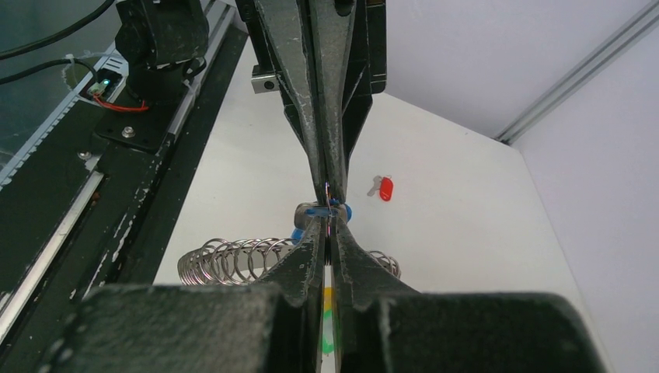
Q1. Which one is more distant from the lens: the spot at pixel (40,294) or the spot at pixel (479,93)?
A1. the spot at pixel (479,93)

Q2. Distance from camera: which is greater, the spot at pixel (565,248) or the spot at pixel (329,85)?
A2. the spot at pixel (565,248)

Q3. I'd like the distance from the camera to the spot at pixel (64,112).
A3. about 38.9 centimeters

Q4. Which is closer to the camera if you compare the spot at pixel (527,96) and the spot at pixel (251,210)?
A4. the spot at pixel (251,210)

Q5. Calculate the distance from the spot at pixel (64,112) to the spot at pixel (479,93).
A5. about 79.4 centimeters

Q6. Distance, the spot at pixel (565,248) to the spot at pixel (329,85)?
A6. about 72.8 centimeters

